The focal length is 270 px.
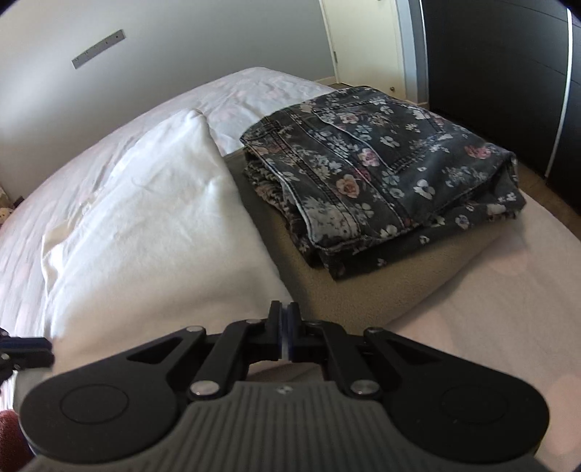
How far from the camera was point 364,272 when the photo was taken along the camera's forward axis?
21.2 centimetres

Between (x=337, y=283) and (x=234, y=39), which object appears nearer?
(x=337, y=283)

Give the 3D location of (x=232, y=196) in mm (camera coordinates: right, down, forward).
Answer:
(-44, -39, 221)

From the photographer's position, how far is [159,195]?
242 mm

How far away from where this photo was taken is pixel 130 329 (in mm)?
169

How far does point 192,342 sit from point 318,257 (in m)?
0.156

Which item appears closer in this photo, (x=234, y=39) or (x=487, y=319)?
(x=487, y=319)

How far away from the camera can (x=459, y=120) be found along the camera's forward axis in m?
1.318

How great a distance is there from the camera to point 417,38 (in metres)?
1.185

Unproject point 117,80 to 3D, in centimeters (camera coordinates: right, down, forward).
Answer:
(-120.5, -117.2, 141.1)

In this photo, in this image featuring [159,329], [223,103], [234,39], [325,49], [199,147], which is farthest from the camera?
[325,49]

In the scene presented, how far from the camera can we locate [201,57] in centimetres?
157.6

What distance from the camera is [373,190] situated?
223 millimetres

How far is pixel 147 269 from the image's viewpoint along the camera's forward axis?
0.194 metres

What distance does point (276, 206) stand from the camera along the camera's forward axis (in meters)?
0.245

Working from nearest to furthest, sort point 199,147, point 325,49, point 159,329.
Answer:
point 159,329
point 199,147
point 325,49

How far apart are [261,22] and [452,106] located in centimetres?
148.3

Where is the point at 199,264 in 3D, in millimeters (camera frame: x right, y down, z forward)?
(-62, 14, 189)

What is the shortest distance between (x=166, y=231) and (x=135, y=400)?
18.5 centimetres

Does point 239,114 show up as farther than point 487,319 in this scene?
Yes

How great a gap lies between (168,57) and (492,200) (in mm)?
2083

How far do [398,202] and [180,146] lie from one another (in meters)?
0.237

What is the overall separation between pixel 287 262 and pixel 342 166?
0.100 m
